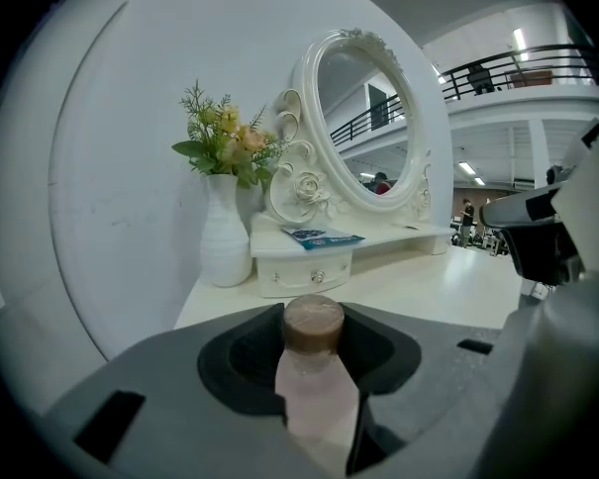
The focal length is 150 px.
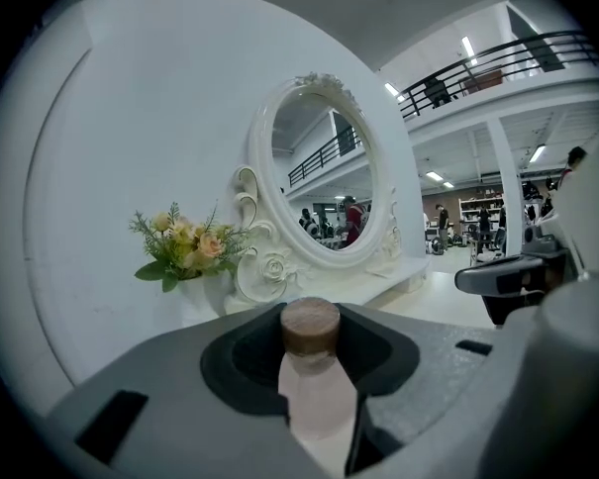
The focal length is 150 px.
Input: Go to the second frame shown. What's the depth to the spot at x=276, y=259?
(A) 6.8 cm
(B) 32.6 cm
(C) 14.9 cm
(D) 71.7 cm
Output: B
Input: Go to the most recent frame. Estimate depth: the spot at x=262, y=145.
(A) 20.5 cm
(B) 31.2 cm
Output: B
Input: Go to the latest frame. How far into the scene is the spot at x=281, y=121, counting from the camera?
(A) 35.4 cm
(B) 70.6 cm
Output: A
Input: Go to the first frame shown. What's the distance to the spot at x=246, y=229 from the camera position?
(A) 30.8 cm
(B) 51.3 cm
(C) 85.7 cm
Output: A
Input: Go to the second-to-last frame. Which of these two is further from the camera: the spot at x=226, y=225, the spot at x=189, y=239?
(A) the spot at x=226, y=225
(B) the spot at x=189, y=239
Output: B
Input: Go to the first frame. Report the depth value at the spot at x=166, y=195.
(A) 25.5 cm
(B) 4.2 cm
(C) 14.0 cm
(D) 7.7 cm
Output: A
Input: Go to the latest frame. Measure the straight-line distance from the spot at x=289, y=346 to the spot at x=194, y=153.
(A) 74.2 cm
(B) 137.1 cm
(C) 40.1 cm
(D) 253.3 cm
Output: C
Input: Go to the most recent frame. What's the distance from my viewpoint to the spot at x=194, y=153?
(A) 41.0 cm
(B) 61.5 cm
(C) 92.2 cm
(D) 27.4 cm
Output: D
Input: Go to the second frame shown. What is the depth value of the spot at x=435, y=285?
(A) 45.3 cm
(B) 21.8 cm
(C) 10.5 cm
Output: A
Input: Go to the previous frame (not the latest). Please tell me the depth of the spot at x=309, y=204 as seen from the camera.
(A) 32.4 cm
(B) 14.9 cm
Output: A
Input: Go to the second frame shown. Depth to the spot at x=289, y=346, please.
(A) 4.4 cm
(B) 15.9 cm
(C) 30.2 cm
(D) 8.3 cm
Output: D
